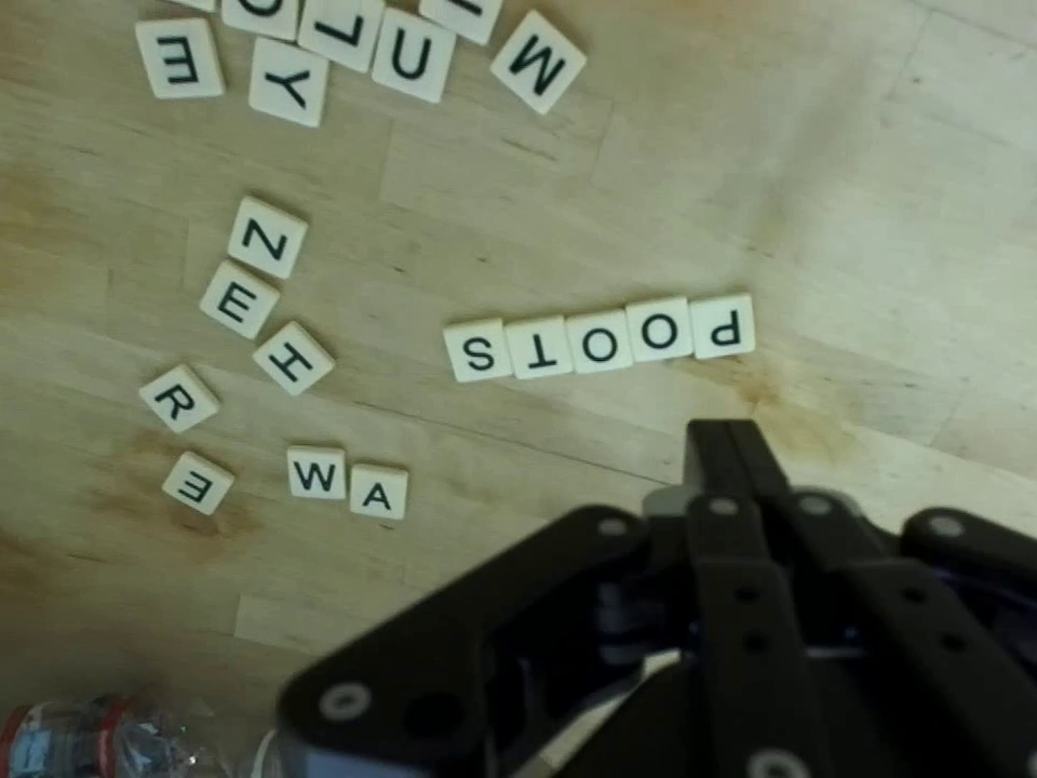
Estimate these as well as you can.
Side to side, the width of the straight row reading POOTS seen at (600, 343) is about 2 cm.
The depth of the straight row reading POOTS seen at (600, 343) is 24 cm.
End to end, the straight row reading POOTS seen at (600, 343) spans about 9 cm.
